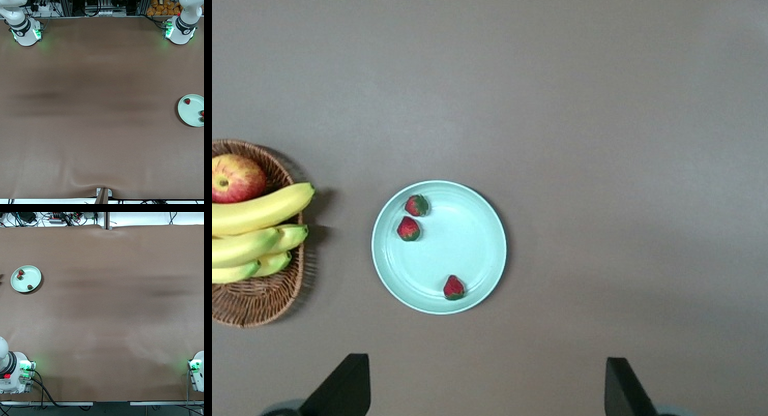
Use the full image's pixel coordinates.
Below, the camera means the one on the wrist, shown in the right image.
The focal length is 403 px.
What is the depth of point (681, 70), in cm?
56.5
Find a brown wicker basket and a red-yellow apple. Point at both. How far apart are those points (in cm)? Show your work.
Brown wicker basket: pixel (251, 299), depth ≈ 61.9 cm
Red-yellow apple: pixel (232, 177), depth ≈ 53.2 cm
Gap across the image ≈ 18.2 cm
Depth gap = 61.9 - 53.2 = 8.7 cm
Straight-line distance = sqrt(gap across the image^2 + depth gap^2) = sqrt(18.2^2 + 8.7^2) = 20.2 cm
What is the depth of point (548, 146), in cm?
58.6
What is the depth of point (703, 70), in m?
0.564
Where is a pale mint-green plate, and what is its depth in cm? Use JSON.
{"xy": [454, 249], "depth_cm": 60.7}
